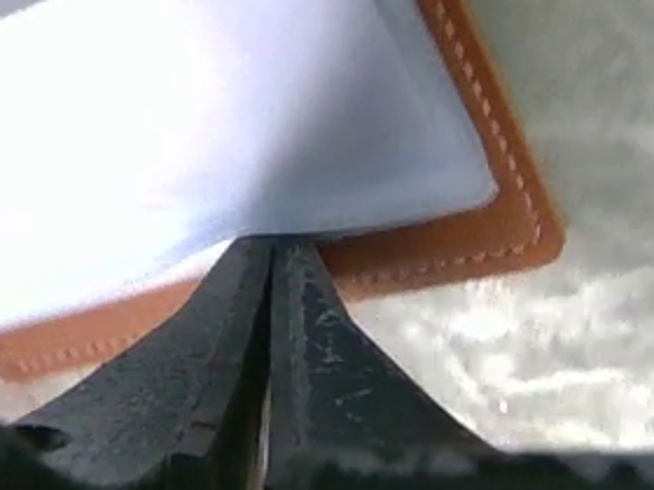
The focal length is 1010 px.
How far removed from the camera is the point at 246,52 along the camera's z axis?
13.1 centimetres

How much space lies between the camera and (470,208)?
0.449 feet

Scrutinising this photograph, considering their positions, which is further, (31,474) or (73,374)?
(73,374)

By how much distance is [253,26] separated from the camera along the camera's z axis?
12.9 centimetres

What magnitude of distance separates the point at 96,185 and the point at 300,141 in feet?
0.11

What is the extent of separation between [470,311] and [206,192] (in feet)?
0.14

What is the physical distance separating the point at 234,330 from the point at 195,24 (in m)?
0.05

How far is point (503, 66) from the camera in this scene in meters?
0.13

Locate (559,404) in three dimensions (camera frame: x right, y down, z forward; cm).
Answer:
(3.6, 2.4, 15.9)

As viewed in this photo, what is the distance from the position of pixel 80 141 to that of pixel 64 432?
7.6 centimetres

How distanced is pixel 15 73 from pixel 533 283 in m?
0.08

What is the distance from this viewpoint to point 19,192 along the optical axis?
155 millimetres

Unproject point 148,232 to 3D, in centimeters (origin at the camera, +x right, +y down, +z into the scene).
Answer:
(-2.7, -0.2, 15.4)

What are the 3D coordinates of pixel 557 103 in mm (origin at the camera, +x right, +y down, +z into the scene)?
(30, -18, 130)

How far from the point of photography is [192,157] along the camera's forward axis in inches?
5.64

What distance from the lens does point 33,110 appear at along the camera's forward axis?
145 millimetres

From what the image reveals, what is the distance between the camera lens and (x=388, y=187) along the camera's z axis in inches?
5.42

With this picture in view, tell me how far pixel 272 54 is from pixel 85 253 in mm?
49

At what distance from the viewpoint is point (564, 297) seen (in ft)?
0.48
